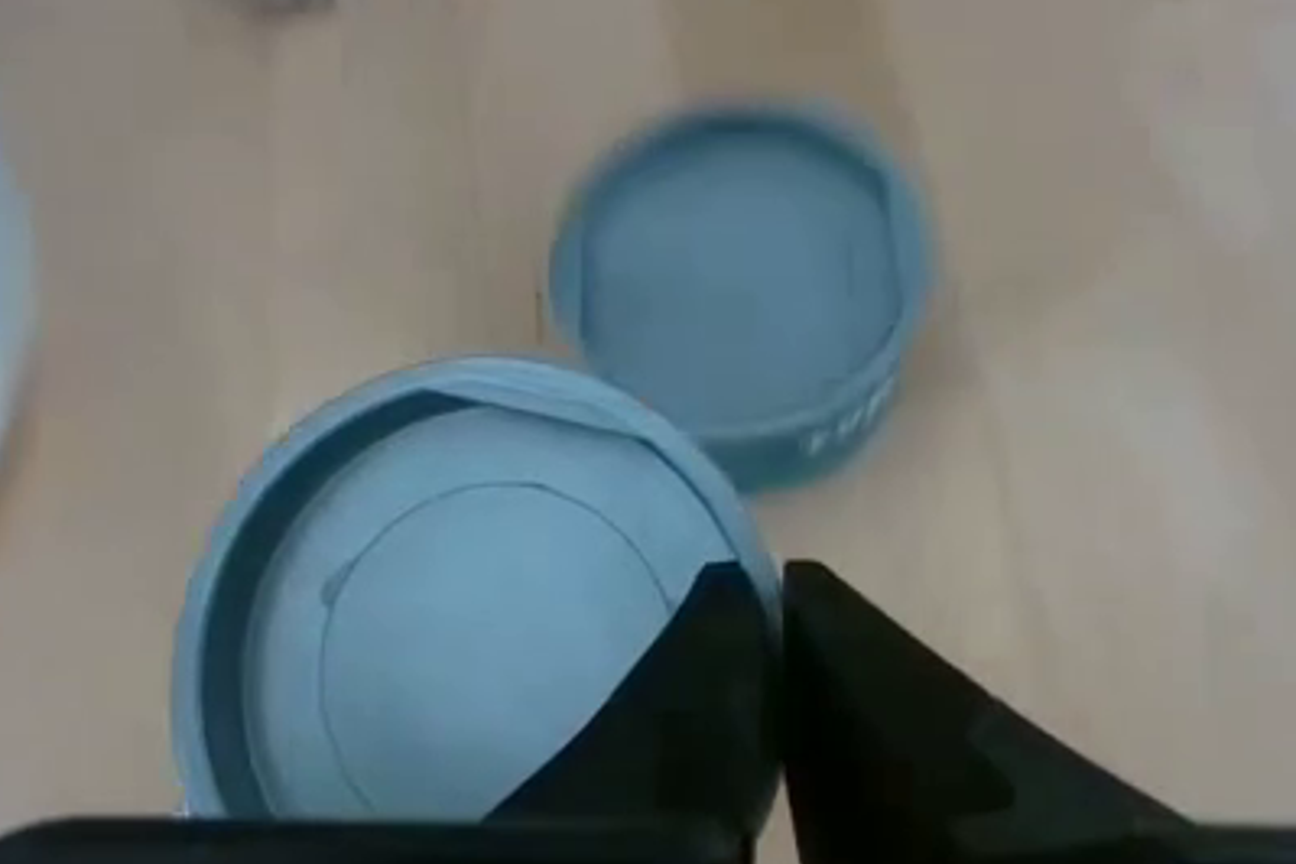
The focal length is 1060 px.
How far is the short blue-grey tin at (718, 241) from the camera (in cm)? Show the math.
Actual size ≈ 6.6 cm
Opposite edges: (610, 156), (897, 384)
Size in the image = sqrt((897 - 610)^2 + (384 - 156)^2) = 367 px
Depth = focal length * actual size / size in the image = 1060 * 6.6 / 367 = 19.1 cm
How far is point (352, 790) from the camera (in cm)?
11.1
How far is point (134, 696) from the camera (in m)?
0.20
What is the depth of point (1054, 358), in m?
0.20
